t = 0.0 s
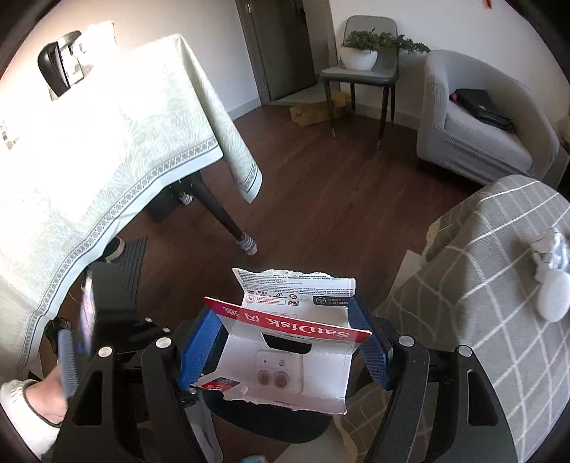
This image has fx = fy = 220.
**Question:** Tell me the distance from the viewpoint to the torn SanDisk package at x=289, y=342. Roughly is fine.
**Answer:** Looks like 11 cm.

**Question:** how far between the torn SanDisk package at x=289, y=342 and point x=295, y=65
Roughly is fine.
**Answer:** Best guess: 265 cm.

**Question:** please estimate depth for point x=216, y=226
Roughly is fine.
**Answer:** It's 93 cm away.

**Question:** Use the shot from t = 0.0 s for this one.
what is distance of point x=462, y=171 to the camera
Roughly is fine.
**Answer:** Close to 71 cm.

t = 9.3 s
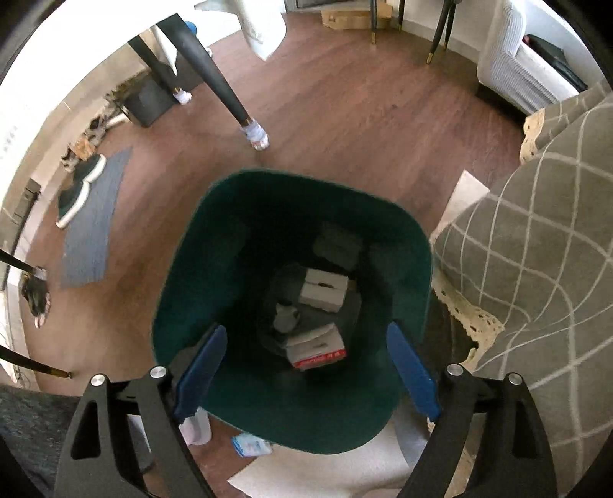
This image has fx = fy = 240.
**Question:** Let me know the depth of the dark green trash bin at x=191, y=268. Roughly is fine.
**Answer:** Around 22 cm.

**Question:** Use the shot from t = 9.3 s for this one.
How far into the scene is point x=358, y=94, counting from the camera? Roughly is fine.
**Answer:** Roughly 63 cm.

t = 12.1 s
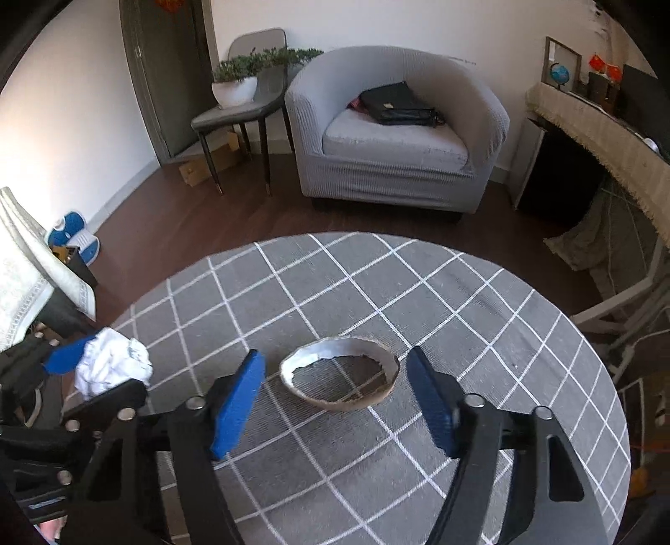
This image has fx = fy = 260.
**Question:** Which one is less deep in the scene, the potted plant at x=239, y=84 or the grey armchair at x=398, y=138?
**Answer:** Should be the grey armchair.

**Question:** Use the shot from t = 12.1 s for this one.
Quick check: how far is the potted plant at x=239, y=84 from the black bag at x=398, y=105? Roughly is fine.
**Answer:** 70 cm or so.

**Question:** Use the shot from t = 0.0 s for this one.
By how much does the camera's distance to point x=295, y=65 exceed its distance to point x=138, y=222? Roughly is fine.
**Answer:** Point x=295, y=65 is farther by 77 cm.

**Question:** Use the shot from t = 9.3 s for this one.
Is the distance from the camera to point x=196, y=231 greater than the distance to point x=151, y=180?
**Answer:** No

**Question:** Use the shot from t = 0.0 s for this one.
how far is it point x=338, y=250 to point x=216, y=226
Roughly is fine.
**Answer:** Looks like 53 cm.

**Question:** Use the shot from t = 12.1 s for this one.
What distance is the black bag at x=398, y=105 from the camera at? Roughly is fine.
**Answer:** Close to 79 cm.

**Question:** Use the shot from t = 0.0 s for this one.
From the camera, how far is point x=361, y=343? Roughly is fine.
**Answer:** Roughly 9 cm.

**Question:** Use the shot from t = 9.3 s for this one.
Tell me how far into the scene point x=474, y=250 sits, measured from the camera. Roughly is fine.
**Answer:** 16 cm or so.

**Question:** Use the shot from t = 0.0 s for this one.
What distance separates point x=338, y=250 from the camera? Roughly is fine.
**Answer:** About 75 cm.

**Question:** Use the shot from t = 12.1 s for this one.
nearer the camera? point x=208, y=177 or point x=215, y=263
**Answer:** Point x=215, y=263 sits closer.

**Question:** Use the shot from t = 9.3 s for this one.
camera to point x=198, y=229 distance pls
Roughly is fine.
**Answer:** About 21 cm.

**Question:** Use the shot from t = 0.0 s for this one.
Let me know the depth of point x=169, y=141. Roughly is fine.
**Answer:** Roughly 34 cm from the viewpoint.

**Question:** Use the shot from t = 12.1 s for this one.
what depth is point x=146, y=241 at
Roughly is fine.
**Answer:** Its depth is about 105 cm.

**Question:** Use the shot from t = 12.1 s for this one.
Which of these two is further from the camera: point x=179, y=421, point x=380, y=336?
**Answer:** point x=380, y=336

